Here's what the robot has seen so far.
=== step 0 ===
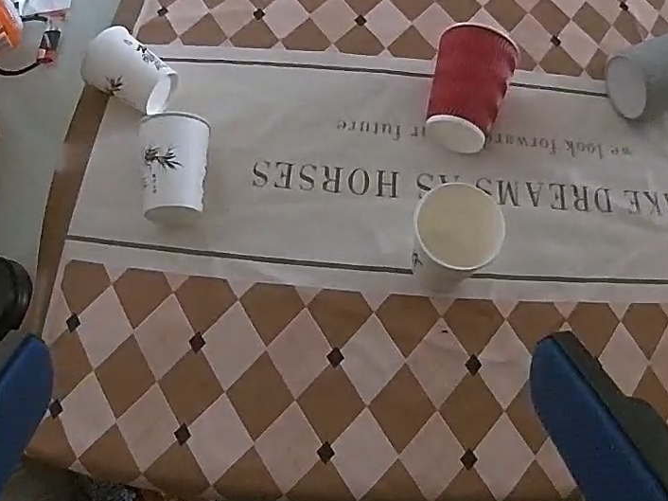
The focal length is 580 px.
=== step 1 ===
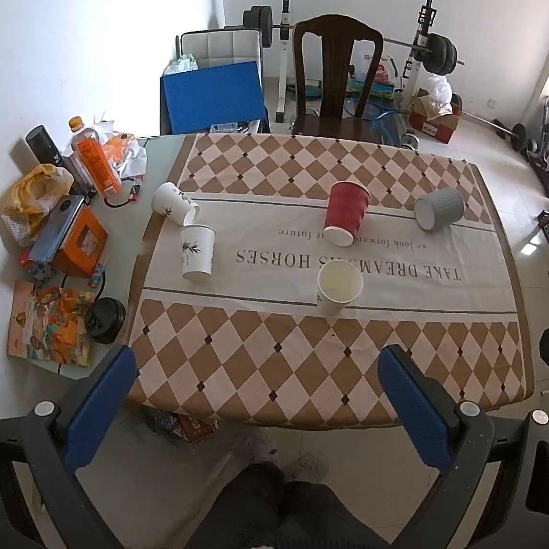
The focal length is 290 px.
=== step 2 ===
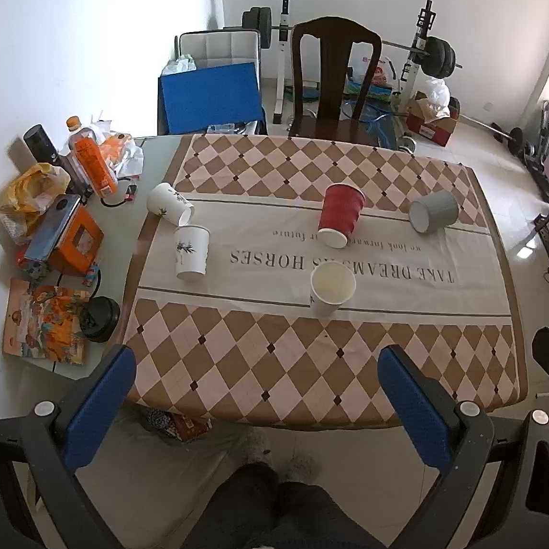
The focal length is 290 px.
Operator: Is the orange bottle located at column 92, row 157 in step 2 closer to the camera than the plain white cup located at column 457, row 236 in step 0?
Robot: nope
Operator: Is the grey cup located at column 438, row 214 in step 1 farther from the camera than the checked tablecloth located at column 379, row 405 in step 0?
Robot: yep
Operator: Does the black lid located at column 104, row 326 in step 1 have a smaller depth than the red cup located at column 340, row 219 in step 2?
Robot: yep
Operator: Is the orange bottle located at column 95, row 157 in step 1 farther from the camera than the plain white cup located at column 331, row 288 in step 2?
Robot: yep
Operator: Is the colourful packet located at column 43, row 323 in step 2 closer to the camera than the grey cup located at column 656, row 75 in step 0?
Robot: yep
